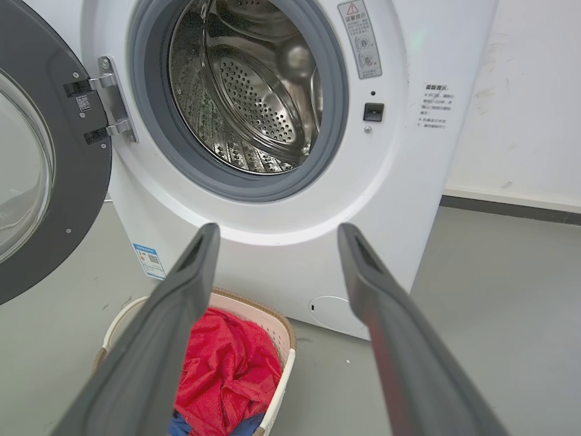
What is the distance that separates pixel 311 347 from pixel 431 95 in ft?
1.719

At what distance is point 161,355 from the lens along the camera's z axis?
0.215ft

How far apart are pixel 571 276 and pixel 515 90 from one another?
503 mm

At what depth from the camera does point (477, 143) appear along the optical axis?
891mm

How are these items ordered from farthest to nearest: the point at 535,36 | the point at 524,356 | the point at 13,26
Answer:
the point at 535,36 → the point at 524,356 → the point at 13,26

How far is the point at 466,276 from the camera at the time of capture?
2.596ft

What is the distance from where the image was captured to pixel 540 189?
0.906 metres

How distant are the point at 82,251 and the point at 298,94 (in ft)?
2.649

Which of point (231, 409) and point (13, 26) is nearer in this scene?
point (13, 26)

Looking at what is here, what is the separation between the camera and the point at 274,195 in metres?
0.490

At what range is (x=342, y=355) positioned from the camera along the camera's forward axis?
2.048 feet

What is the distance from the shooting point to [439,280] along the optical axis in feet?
2.568

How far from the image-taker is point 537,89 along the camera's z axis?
2.559 feet

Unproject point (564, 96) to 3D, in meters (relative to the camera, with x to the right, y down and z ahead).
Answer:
(0.701, -0.311, 0.771)

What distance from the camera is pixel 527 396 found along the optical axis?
1.822 feet

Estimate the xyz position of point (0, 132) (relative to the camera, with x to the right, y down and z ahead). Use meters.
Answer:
(-0.375, -0.110, 0.351)

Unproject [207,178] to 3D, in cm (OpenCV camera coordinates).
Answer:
(-14.8, -7.1, 52.1)

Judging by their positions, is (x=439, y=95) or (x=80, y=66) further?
(x=80, y=66)

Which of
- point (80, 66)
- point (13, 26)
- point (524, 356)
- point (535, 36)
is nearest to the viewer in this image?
point (13, 26)

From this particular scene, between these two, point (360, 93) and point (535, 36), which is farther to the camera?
point (535, 36)

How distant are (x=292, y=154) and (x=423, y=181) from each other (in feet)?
1.600

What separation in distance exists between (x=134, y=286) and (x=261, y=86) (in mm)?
630

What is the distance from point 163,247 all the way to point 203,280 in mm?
624
